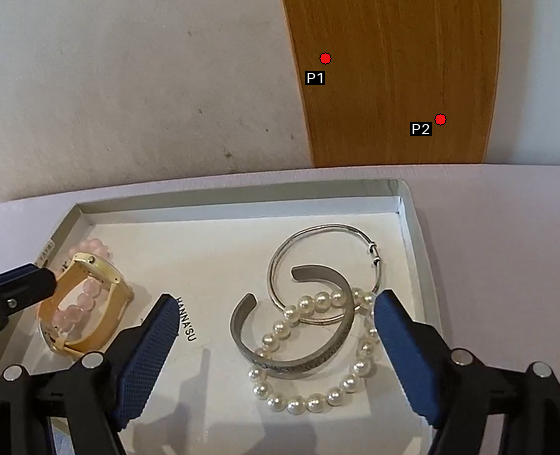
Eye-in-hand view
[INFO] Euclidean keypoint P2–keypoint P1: 10.5cm
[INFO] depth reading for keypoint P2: 21.5cm
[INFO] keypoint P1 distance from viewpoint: 19.9cm
